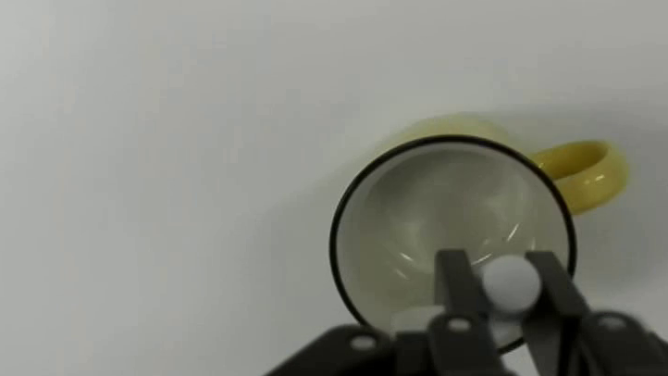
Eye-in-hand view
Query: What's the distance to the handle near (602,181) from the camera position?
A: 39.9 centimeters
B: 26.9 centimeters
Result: B
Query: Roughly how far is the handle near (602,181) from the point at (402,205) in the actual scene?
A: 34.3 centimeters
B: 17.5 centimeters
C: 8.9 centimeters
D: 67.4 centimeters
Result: C
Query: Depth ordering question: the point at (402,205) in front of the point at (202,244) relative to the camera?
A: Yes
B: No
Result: A
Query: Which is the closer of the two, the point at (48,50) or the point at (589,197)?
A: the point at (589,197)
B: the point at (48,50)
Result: A
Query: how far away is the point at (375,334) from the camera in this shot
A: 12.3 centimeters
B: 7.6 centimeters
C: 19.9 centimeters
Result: A
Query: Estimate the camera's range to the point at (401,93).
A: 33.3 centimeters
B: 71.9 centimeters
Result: A
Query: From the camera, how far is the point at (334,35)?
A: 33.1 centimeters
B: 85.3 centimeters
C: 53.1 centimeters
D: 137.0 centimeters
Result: A
